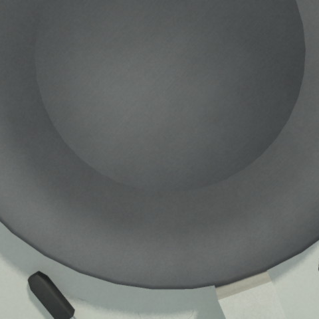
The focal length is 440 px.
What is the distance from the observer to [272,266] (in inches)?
9.74

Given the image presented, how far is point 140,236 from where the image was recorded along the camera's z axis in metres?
0.25

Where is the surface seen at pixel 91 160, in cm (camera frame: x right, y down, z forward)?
(-3.9, 0.1, 24.9)

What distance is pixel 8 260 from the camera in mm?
270

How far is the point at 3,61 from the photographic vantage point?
22.9 centimetres

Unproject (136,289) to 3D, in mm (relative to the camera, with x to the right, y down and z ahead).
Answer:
(-14, 81, 275)

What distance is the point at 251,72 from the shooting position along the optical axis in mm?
236

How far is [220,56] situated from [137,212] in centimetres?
9.8

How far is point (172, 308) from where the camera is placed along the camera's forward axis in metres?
0.28

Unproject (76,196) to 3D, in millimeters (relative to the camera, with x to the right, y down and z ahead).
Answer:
(-47, 21, 248)

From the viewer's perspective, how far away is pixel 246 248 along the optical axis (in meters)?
0.25

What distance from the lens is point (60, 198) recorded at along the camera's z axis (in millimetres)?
246

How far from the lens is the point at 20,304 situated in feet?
0.91
